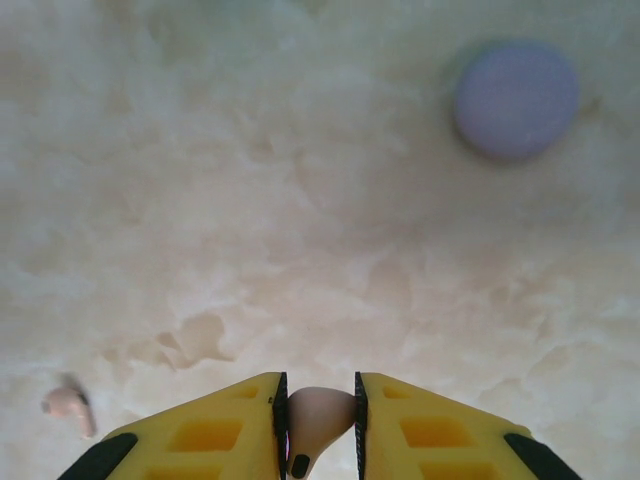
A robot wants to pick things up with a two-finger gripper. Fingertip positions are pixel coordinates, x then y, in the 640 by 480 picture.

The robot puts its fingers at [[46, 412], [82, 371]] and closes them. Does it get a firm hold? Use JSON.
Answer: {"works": true}

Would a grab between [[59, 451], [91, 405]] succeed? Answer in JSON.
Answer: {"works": false, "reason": "slips"}

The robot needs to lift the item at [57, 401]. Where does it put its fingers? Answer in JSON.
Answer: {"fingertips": [[54, 422], [89, 381]]}

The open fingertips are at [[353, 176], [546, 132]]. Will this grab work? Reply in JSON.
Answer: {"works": false, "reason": "finger_hits_object"}

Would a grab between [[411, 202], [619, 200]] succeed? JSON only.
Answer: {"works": false, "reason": "misses"}

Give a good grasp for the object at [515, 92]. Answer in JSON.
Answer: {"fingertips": [[435, 80], [586, 144]]}

